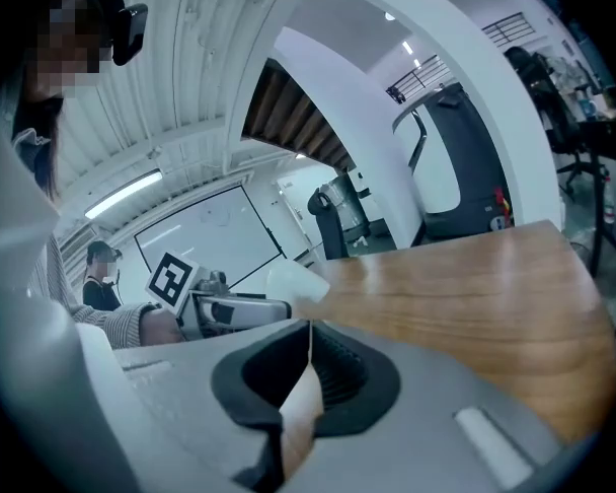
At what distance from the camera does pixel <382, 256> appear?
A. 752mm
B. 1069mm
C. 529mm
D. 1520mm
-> C
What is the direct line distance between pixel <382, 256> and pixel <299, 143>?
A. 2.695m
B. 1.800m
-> A
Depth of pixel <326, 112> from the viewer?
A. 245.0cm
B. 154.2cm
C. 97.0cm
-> C
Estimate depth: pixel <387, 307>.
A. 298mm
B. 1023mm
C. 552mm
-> A
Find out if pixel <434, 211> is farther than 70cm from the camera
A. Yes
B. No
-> A
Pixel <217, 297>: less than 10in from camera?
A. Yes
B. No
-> A
